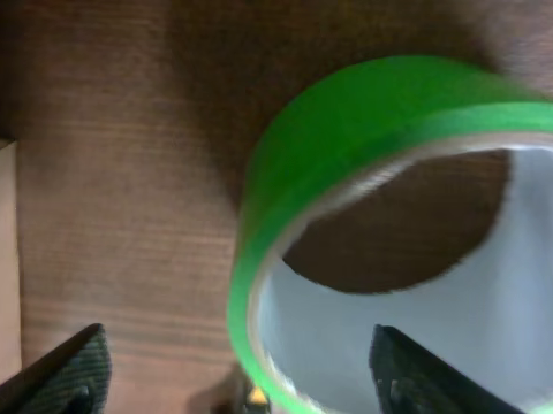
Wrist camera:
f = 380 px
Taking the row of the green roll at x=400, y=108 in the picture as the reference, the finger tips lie below it.
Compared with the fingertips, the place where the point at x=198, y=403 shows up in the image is lower.
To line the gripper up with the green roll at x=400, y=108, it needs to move 27 mm right.
